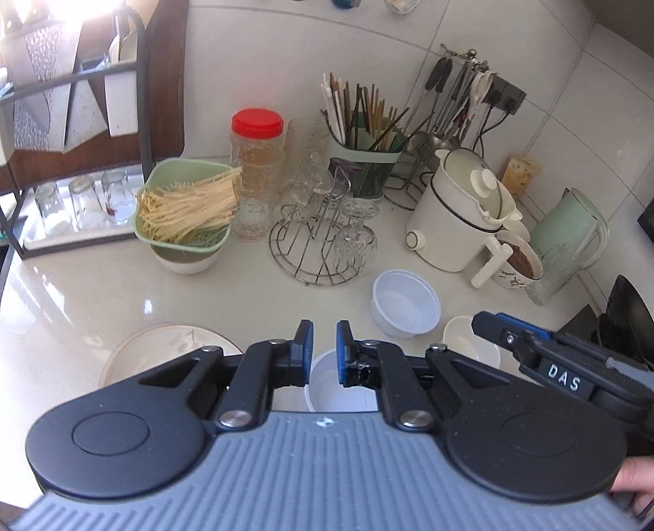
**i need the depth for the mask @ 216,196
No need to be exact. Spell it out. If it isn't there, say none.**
none

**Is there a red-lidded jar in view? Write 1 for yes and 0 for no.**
1

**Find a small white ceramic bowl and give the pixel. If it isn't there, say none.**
466,343

